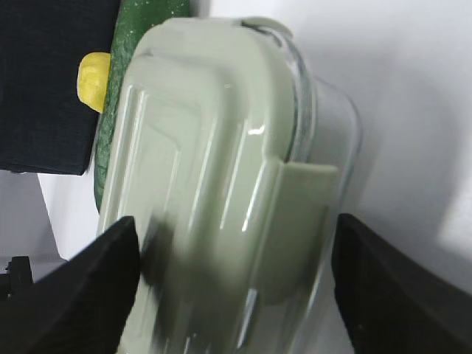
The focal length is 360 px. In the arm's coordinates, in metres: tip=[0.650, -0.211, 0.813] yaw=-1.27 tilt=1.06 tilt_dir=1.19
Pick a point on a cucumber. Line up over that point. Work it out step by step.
Cucumber: at (138, 15)
Spot straight below the gripper: (234, 239)
Offset right in the image ~ -0.091 m
Offset up in the image ~ 0.125 m
Image right, in the arm's axes = (cos(yaw), sin(yaw)) = (cos(-1.27), sin(-1.27)) = (0.296, -0.955)
Image up, in the arm's axes = (-sin(yaw), cos(yaw)) = (0.955, 0.296)
Move = offset right * image right + offset up * image up = -0.091 * (0.296, -0.955) + 0.125 * (0.955, 0.296) = (0.092, 0.124) m
Goal = tip + move = (0.650, -0.211) + (0.092, 0.124) = (0.742, -0.087) m
Length of the move = sqrt(0.092**2 + 0.124**2) = 0.154 m
Lined up already (within 0.02 m)? 0.154 >= 0.02, so no
